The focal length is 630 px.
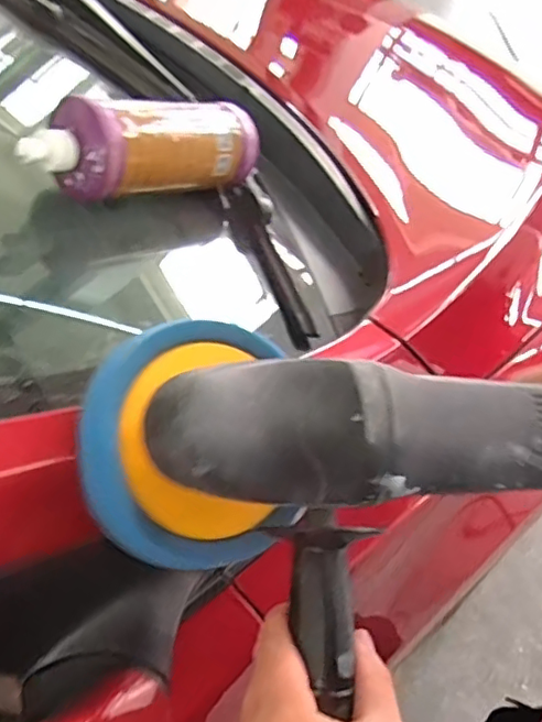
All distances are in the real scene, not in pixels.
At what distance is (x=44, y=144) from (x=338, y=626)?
415mm

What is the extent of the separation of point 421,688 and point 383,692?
1.06m

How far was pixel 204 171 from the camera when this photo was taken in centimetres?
60.8

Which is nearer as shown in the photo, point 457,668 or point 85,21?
point 85,21

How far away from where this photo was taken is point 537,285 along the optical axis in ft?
4.10

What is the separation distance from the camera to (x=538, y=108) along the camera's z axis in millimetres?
1194

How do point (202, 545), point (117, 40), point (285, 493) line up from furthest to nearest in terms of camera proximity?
point (117, 40)
point (202, 545)
point (285, 493)

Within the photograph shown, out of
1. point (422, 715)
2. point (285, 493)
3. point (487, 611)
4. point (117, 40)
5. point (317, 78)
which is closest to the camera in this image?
point (285, 493)

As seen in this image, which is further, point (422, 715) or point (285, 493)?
point (422, 715)

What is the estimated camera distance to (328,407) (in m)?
0.32

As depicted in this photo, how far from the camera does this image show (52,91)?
1.92 m

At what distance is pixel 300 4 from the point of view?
159.7 centimetres

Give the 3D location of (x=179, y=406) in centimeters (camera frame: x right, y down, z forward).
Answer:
(-3.9, 2.0, 26.7)

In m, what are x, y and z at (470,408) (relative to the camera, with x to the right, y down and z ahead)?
(0.108, 0.027, 0.348)

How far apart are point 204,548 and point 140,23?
0.88m

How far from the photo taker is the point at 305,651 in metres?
0.29

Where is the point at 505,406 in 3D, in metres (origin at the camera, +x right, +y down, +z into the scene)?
(0.131, 0.027, 0.362)

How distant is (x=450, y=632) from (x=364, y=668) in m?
1.10

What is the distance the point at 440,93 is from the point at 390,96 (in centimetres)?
16.7

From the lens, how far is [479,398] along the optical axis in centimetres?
35.5

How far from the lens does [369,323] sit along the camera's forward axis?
55.7 cm

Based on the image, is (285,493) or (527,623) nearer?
(285,493)

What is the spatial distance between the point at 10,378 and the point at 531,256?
1120mm
